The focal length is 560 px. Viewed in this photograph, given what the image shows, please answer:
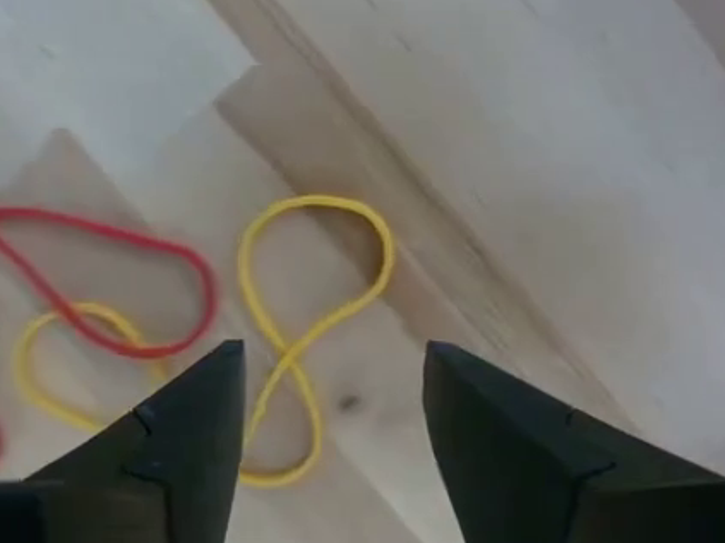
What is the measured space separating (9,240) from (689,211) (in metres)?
0.155

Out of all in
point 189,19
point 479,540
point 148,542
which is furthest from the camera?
point 189,19

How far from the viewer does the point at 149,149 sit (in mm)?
123

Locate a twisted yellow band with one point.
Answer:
[304, 336]

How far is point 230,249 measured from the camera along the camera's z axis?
0.420 feet

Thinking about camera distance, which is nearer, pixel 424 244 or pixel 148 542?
pixel 148 542

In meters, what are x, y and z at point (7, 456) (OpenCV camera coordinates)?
(-0.099, 0.052, 0.143)

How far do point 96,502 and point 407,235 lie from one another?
9.5cm

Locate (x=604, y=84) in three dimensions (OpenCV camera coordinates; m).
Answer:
(0.048, -0.037, 0.118)

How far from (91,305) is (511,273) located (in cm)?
10.0

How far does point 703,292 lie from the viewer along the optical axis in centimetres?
12.7

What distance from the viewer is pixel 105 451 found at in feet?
0.198

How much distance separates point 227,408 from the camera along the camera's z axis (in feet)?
0.269

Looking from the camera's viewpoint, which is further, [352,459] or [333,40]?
[352,459]

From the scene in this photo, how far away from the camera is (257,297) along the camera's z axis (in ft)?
0.429

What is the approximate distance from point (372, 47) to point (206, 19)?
0.119 ft

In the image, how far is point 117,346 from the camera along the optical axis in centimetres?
13.5

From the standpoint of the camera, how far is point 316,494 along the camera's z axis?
142mm
